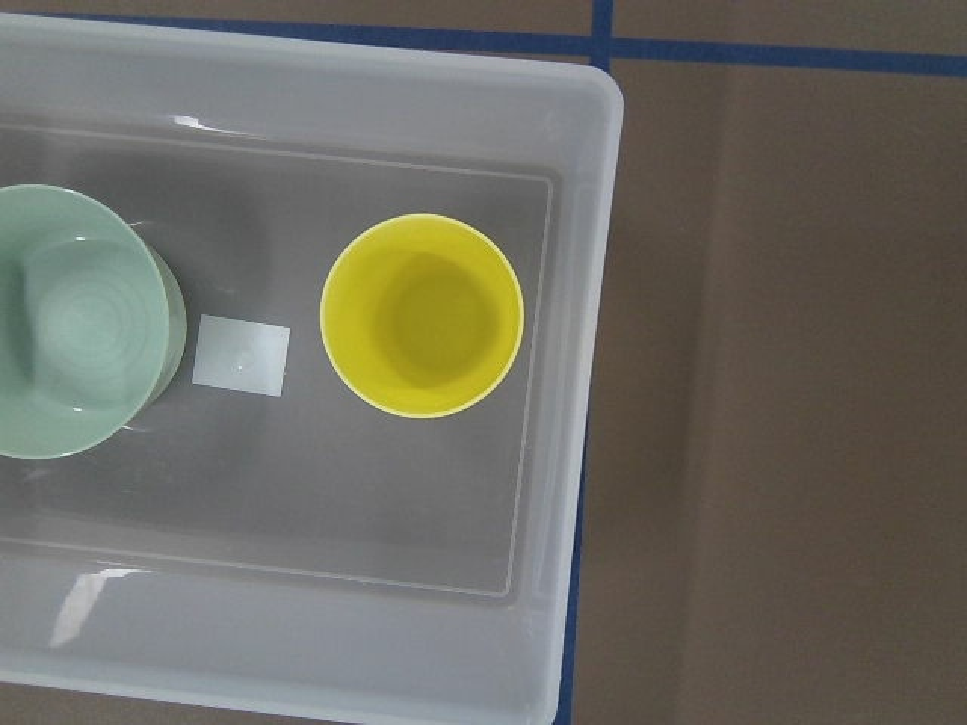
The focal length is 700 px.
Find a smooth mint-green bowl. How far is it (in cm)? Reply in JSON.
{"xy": [74, 320], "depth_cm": 34.8}
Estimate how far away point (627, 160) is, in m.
0.343
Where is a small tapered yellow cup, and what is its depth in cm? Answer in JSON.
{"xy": [425, 314], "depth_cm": 34.2}
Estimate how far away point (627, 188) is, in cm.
34.3
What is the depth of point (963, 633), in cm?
34.4
